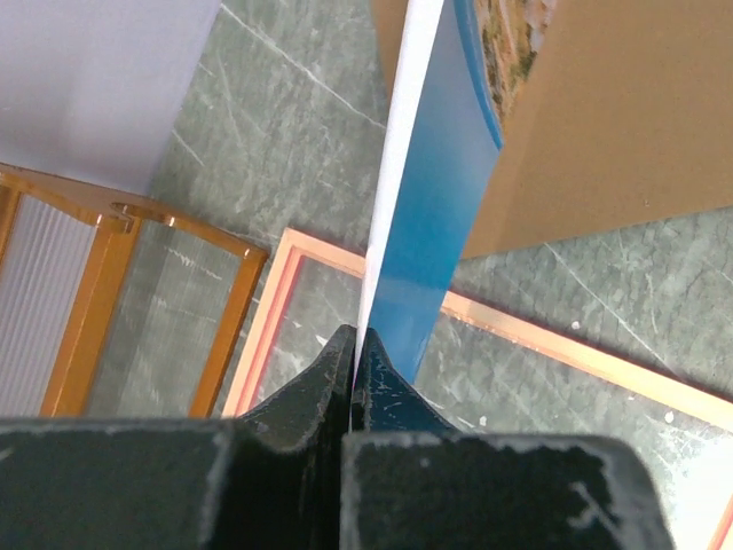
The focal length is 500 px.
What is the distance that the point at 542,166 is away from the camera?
0.411m

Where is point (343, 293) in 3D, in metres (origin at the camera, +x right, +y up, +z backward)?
(-0.022, -0.018, -0.478)

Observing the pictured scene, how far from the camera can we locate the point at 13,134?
444 mm

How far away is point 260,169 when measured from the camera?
0.524 metres

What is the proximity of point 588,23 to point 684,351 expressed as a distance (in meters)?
0.274

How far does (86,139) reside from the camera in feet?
1.645

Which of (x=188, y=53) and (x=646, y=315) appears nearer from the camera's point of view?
(x=646, y=315)

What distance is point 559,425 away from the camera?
1.303 feet

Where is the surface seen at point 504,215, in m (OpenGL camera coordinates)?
(0.118, 0.051, -0.421)

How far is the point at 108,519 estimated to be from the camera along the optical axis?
0.031m

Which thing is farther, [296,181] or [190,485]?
[296,181]

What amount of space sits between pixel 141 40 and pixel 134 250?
226 millimetres

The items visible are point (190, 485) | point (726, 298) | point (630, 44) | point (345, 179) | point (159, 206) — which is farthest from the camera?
point (159, 206)

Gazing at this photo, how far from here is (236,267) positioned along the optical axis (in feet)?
1.725

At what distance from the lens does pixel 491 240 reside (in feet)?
1.392

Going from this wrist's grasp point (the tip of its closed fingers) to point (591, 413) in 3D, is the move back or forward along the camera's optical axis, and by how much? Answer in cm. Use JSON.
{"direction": "forward", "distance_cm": 23.9}

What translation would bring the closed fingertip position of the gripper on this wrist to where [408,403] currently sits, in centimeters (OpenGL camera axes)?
(1.0, -0.4, 6.3)

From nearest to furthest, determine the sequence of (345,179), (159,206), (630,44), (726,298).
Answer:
(726,298)
(630,44)
(345,179)
(159,206)

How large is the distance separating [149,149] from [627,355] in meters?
0.530

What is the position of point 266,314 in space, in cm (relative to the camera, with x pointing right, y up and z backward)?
(-9.9, -3.9, -49.6)

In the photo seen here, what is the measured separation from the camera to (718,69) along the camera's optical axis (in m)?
0.364

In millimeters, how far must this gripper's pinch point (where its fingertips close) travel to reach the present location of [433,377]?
306

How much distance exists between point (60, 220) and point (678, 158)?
1.732ft

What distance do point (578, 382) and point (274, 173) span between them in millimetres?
351

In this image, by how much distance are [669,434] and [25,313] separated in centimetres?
54.6

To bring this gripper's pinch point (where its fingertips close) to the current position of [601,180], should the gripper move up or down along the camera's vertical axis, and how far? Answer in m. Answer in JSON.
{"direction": "up", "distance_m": 0.095}

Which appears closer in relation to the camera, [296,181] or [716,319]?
[716,319]
